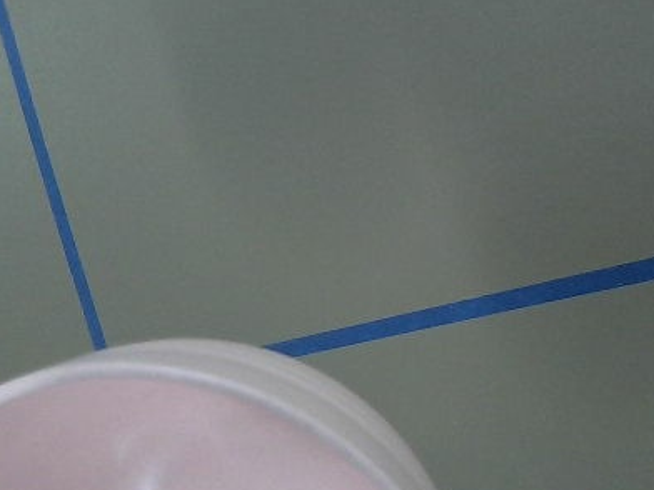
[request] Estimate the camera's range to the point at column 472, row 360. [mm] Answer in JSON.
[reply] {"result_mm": 384}
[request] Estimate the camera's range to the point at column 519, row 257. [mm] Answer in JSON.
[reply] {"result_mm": 366}
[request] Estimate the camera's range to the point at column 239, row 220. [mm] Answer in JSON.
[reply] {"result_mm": 435}
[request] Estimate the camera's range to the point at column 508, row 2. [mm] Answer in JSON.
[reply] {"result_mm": 352}
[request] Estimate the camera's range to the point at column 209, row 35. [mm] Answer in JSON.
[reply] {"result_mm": 428}
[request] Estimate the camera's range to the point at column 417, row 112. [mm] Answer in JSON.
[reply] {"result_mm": 380}
